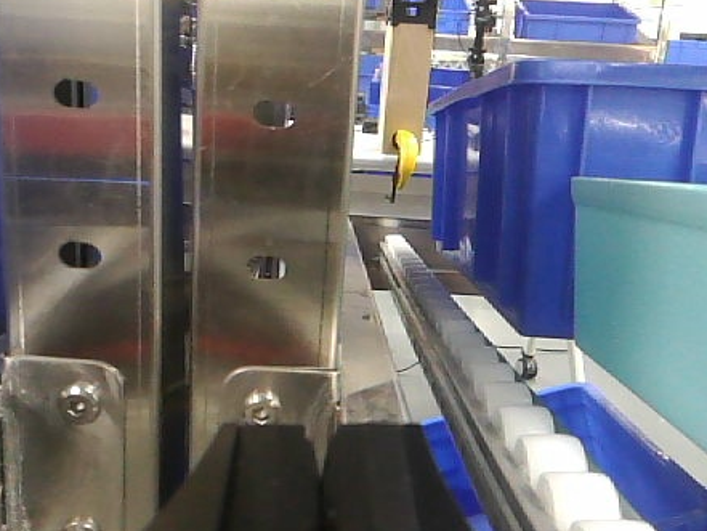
(1) Looking at this photo, is the spot at pixel (x=313, y=469) or the blue bin at (x=637, y=132) farther from where the picture was taken?
A) the spot at pixel (x=313, y=469)
B) the blue bin at (x=637, y=132)
Solution: B
(2) Looking at this photo, is the dark ribbed crate at (x=533, y=172) or the spot at pixel (x=635, y=520) farther from where the picture was taken?
A) the spot at pixel (x=635, y=520)
B) the dark ribbed crate at (x=533, y=172)
Solution: B
(3) Looking at this photo, is the spot at pixel (x=369, y=408) or the spot at pixel (x=536, y=453) farther from where the picture was taken?
A) the spot at pixel (x=536, y=453)
B) the spot at pixel (x=369, y=408)
Solution: A
(4) Looking at this photo, is the spot at pixel (x=497, y=159) or the spot at pixel (x=234, y=34) farther from where the picture was taken?
A) the spot at pixel (x=497, y=159)
B) the spot at pixel (x=234, y=34)
Solution: A
(5) In this image, is the spot at pixel (x=595, y=502) over 22 cm away from the camera?
A) Yes
B) No
Solution: A
